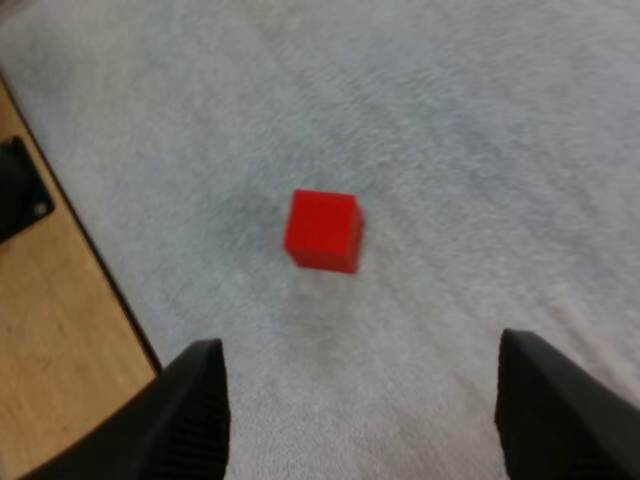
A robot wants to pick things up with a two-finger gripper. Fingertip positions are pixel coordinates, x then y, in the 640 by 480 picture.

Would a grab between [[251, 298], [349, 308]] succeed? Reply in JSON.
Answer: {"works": false, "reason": "misses"}

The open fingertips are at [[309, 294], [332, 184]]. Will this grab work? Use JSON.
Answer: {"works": true}

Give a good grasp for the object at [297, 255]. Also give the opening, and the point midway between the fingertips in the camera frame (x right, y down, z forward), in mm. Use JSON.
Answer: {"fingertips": [[281, 232], [376, 244]], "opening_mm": 63, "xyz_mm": [1, -7, 389]}

